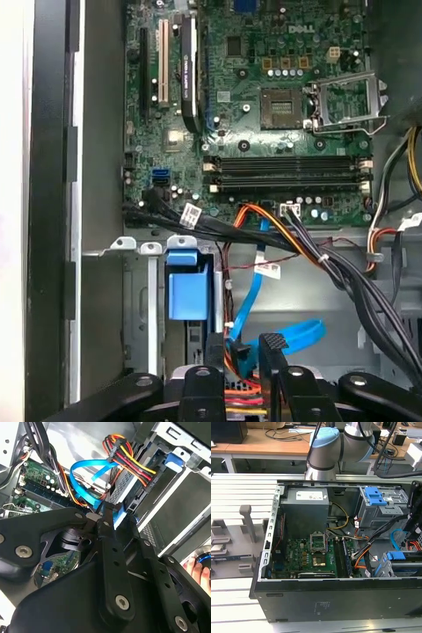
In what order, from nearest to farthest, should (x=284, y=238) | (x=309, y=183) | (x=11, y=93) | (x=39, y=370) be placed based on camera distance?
(x=39, y=370) < (x=284, y=238) < (x=309, y=183) < (x=11, y=93)

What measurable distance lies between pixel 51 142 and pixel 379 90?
0.283 m

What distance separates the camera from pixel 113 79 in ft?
1.008

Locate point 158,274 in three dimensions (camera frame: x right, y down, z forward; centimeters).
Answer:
(-3.1, 3.8, 20.9)

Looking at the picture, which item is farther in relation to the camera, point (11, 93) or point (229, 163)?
point (11, 93)

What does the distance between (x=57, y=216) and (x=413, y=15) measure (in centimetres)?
30.2

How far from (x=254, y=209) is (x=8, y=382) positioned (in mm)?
310

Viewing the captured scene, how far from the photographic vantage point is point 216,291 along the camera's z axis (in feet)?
0.685

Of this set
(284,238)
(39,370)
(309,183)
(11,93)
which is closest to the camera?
(39,370)

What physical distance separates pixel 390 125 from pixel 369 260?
129 millimetres

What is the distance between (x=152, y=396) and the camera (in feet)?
0.330

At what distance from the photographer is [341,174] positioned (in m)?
0.336

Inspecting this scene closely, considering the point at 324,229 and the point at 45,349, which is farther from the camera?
the point at 324,229

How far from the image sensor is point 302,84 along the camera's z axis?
348 mm

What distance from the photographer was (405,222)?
27.2 centimetres

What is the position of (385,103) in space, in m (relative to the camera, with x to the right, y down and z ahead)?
(0.160, -0.098, 0.315)

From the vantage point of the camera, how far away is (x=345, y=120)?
1.069 ft

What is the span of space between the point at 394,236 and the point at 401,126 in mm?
115

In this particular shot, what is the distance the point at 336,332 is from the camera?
0.344m

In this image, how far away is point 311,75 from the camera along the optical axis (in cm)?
34.9

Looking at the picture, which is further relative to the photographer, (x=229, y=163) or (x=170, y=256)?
(x=229, y=163)

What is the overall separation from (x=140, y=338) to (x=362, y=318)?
217mm

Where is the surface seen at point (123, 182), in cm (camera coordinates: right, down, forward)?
(-8.4, -2.8, 34.1)
